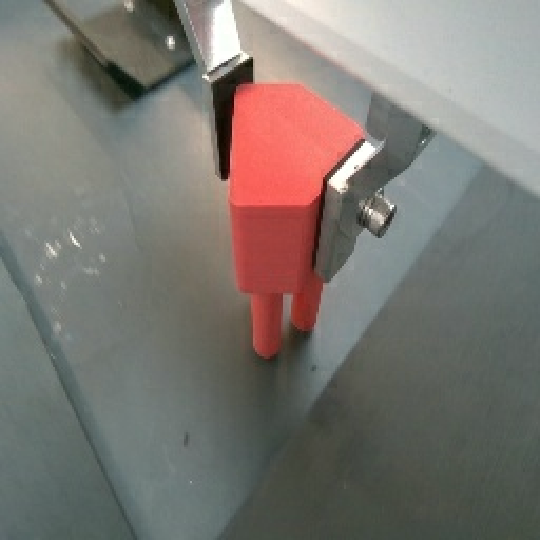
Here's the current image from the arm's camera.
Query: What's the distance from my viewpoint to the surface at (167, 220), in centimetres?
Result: Roughly 23.9 centimetres
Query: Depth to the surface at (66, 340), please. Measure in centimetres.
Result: Roughly 19.7 centimetres
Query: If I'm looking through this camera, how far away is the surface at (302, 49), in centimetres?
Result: Roughly 34.0 centimetres
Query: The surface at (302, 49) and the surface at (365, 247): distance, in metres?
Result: Roughly 0.195 metres
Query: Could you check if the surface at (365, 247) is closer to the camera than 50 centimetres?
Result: Yes
